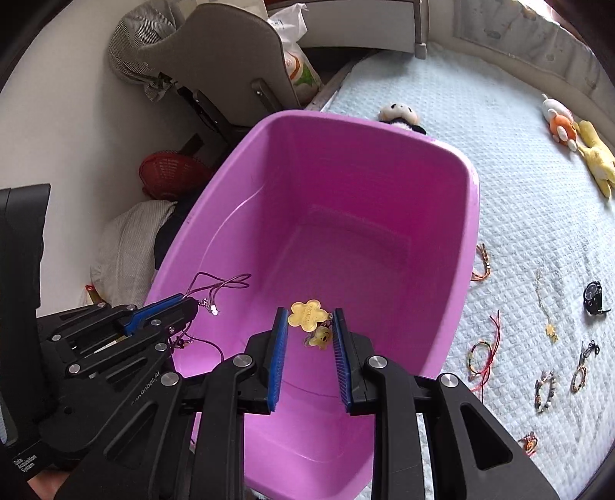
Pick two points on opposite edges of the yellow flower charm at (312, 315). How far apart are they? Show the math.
Actual span ≈ 1.9 cm
Edge pixels: (291, 310), (326, 319)
Span in the image = √((326 − 291)² + (319 − 310)²) = 36 px
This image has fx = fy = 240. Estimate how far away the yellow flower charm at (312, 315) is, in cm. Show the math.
Depth = focal length × actual span / span in the image = 240 × 1.9 / 36 = 12.7 cm
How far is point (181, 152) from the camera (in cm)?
99.5
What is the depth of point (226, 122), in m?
0.726
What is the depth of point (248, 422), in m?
0.216
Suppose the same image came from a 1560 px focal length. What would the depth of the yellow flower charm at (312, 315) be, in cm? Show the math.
Depth = focal length × actual span / span in the image = 1560 × 1.9 / 36 = 82.3 cm
